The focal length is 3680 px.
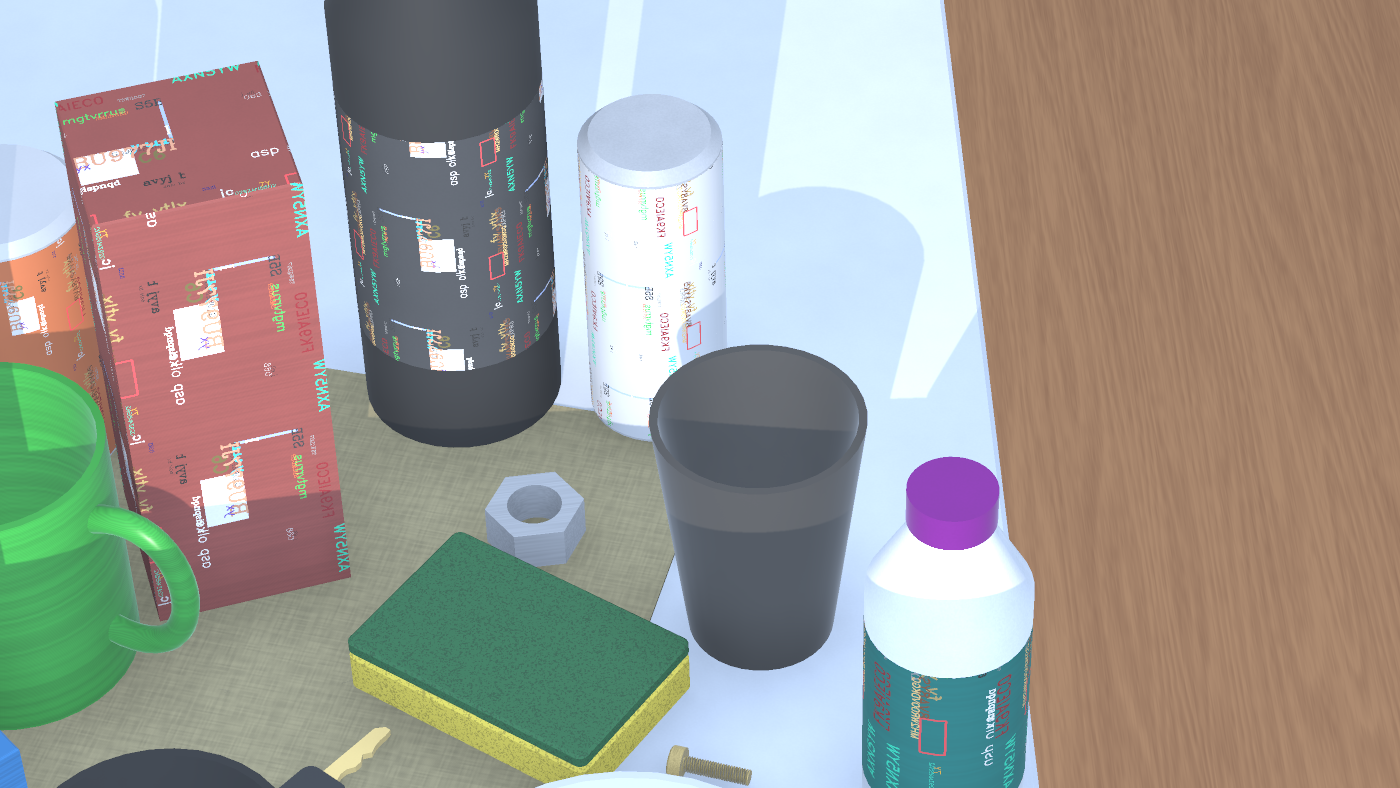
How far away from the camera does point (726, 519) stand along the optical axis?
126.2cm

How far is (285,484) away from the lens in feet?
4.331

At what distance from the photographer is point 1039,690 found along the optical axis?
2.394 metres

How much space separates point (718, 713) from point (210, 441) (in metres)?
0.204

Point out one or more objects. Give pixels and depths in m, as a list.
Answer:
- sponge (519, 662): 1.294 m
- nut (535, 503): 1.378 m

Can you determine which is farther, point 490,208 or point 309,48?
point 309,48

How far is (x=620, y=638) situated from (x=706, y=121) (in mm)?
192

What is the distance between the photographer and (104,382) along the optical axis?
1358 mm

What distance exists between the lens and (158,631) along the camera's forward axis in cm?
129.9

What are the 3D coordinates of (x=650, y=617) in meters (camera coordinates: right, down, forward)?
(-0.018, 0.082, 1.343)

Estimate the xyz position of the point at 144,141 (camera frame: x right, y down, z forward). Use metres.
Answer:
(-0.189, -0.086, 1.250)

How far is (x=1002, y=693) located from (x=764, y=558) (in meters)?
0.106

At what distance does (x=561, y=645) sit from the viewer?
1.300m

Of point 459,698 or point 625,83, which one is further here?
point 625,83

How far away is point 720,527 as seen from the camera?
1.266 meters

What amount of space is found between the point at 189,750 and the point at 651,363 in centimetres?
26.6

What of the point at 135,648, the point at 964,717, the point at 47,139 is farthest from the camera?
the point at 47,139

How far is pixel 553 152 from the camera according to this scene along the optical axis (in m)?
1.544
